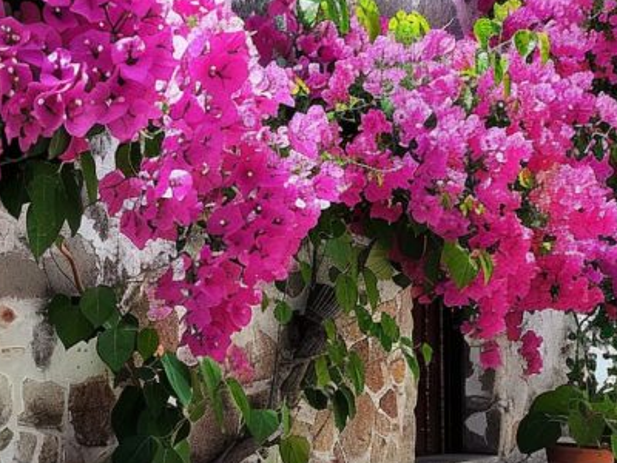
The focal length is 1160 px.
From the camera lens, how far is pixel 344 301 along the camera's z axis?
4421 mm

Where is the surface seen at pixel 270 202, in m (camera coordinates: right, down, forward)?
(-0.10, -0.08, 3.09)

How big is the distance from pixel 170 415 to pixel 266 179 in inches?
34.7

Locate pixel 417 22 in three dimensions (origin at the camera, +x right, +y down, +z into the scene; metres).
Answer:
(0.46, -0.88, 4.96)

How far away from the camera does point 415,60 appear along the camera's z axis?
15.5 ft

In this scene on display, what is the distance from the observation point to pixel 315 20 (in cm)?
470

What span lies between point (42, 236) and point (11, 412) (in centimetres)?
98

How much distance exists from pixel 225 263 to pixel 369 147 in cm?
129

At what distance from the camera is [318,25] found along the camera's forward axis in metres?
4.73

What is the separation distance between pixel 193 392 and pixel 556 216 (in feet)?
6.23

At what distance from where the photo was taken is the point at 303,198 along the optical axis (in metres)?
3.14

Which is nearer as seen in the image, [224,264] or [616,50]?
[224,264]

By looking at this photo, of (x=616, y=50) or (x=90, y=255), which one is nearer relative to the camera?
(x=90, y=255)

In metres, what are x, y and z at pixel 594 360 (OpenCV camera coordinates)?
(1.71, 0.77, 7.09)

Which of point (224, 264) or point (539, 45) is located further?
point (539, 45)

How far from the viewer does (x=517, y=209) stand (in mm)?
4808

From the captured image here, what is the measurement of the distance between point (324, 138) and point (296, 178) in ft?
1.84

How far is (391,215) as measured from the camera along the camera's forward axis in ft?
14.8

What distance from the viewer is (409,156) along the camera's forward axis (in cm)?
435

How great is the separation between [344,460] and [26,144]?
3130 mm

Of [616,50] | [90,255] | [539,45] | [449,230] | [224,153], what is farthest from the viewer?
[616,50]

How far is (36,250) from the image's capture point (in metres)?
2.60

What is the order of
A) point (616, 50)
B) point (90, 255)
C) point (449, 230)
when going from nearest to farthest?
1. point (90, 255)
2. point (449, 230)
3. point (616, 50)
